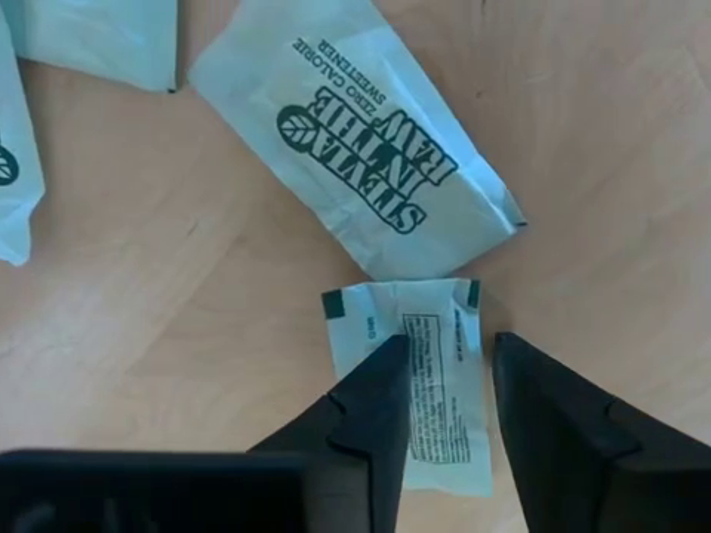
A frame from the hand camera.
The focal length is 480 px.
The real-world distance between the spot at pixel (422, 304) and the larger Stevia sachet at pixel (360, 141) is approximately 3.4 cm.
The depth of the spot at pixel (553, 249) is 8.8 cm.
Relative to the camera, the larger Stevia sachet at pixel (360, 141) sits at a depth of 8.5 cm.
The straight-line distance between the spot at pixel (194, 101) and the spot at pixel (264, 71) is 1.4 cm.
